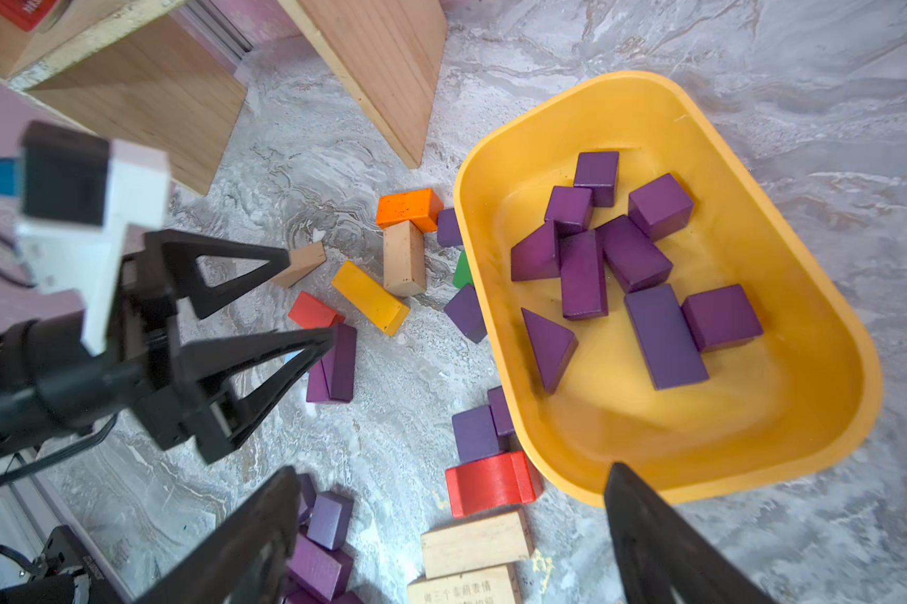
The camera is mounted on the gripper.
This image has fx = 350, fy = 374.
<question>Measuring horizontal pixel position from the image's left edge, is the orange block seen at column 416, row 206 farther from that edge than the purple cube seen at column 719, row 313?
A. no
B. yes</question>
<answer>A</answer>
<question>If you trim the photo inward from its left edge, which gets cut off first, the orange block seen at column 416, row 206 or the purple brick seen at column 671, row 352?
A. the orange block
B. the purple brick</question>
<answer>A</answer>
<question>A time-of-flight sensor at the camera times light round trips. Which gives the shorter round trip: the purple brick seen at column 671, row 352 or the orange block seen at column 416, row 206?
A. the orange block
B. the purple brick</question>
<answer>B</answer>
<question>From the camera's view, which side of the gripper is the purple cube seen at column 719, row 313 not on, right or left?
A. right
B. left</question>
<answer>B</answer>
<question>If someone denied that the purple brick seen at column 671, row 352 is nearer the camera than the orange block seen at column 416, row 206, would they be wrong or right?
A. right
B. wrong</question>
<answer>B</answer>
